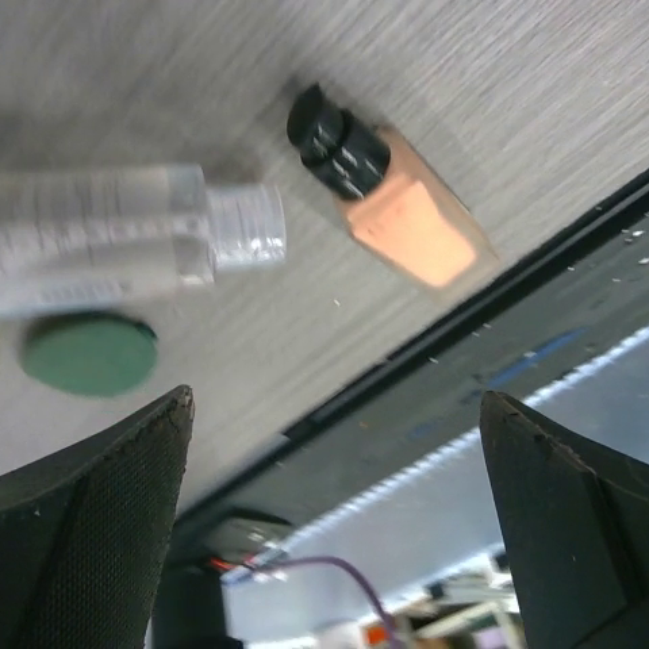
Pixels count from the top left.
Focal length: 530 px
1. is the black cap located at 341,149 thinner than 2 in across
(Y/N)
Y.
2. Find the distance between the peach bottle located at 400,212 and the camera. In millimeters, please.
About 176 mm.
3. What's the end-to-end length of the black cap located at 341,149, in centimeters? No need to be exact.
About 3 cm.
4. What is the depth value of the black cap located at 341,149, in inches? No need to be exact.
About 6 in.
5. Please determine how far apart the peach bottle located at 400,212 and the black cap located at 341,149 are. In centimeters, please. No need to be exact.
About 3 cm.
